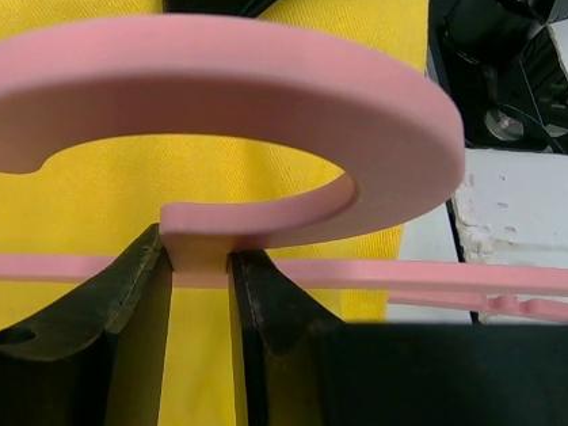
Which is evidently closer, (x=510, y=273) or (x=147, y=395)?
(x=147, y=395)

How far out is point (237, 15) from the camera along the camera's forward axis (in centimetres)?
17.5

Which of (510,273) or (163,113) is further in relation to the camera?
(510,273)

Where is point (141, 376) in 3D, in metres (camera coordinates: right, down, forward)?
(-0.025, 0.028, 0.092)

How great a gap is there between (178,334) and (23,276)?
99mm

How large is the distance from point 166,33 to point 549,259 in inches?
14.30

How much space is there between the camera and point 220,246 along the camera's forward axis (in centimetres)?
12.8

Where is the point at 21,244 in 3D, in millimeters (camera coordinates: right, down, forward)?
(-113, 14, 218)

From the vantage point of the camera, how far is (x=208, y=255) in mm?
136

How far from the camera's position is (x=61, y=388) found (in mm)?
48

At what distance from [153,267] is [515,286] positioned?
0.384ft

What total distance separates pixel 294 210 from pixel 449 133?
0.044 m

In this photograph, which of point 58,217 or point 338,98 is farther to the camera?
point 58,217

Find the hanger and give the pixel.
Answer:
(198, 87)

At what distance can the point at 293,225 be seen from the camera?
0.386 feet

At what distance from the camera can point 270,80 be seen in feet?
0.212

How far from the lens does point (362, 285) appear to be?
16.7cm

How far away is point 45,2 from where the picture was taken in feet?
0.561
